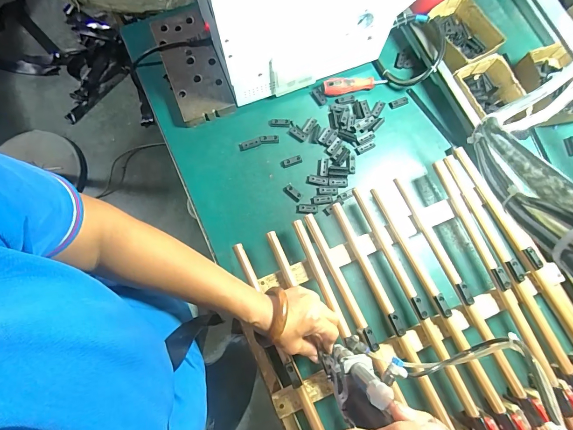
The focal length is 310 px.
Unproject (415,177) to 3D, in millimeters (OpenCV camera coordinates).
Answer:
(245, -71, 592)

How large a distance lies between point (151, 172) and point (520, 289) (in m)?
1.48

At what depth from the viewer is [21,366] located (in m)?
0.19

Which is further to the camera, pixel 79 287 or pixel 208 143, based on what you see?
pixel 208 143

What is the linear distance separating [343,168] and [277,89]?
196 millimetres

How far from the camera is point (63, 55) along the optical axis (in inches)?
64.99

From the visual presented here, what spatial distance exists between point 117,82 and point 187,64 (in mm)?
1277

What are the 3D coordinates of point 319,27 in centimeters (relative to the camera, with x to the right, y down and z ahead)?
(5.2, -29.0, 48.2)

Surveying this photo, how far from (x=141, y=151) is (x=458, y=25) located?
1.36 meters

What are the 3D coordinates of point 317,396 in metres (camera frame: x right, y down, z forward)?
(0.046, 0.269, 0.462)

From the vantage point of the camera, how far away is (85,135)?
1.53 m

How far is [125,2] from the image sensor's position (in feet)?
3.22

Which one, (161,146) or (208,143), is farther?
(161,146)

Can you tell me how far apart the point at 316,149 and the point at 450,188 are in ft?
0.81

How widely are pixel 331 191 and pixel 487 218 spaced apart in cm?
26.6

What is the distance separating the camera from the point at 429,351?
53.8 cm

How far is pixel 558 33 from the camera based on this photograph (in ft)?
1.87

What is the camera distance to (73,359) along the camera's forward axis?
0.21m

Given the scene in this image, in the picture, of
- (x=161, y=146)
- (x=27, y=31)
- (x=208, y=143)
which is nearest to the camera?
(x=208, y=143)

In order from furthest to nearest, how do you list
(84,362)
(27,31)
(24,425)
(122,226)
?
(27,31)
(122,226)
(84,362)
(24,425)

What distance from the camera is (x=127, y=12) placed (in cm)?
100.8

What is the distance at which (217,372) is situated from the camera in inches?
30.68
